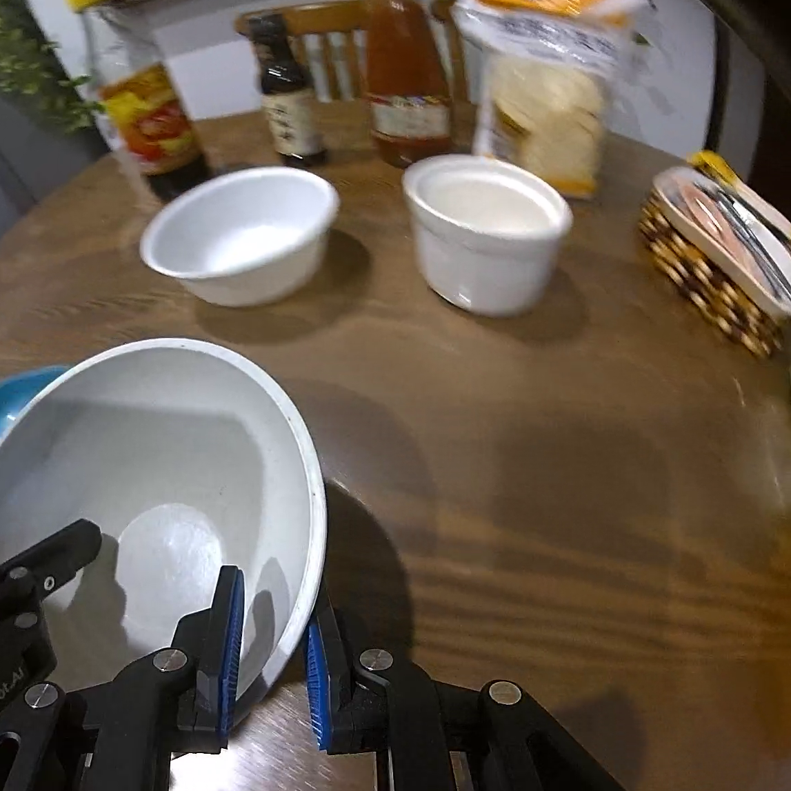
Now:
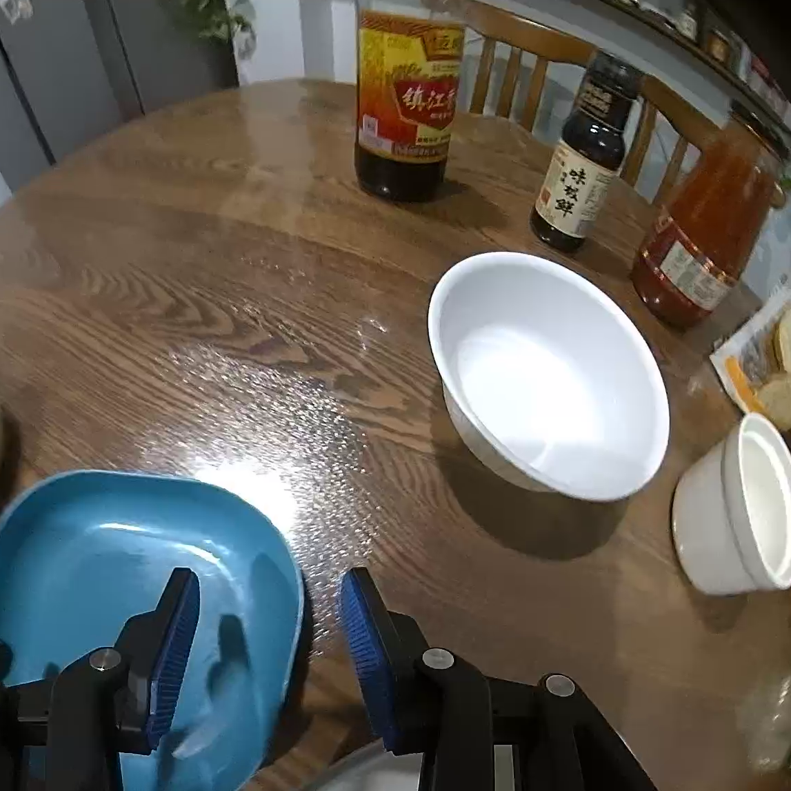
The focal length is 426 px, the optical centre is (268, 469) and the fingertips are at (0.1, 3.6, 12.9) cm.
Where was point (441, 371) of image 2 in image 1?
[166, 272]
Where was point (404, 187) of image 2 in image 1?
[180, 185]
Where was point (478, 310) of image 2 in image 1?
[198, 232]
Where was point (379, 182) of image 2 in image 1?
[167, 189]
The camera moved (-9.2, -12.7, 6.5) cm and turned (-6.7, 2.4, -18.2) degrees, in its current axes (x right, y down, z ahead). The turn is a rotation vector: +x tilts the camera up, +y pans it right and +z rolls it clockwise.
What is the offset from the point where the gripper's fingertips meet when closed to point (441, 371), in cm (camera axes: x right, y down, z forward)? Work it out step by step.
Same point in image 1: (166, 272)
Lens distortion: too large to triangulate
Depth: about 13.4 cm
Right of the camera: about 5.9 cm
Down from the camera: about -3.3 cm
From the fingertips = (right, down, depth) - fingertips = (5.9, -3.3, 13.4) - (0.1, 3.6, 12.9) = (5.8, -6.9, 0.5) cm
Between the fingers? no
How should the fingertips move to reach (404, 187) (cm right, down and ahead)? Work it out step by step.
Same point in image 1: (180, 185)
Lens distortion: too large to triangulate
Depth: about 22.5 cm
Right of the camera: about 8.9 cm
Down from the camera: about -18.6 cm
From the fingertips = (right, down, depth) - fingertips = (8.9, -18.6, 22.5) - (0.1, 3.6, 12.9) = (8.8, -22.2, 9.6) cm
Between the fingers? no
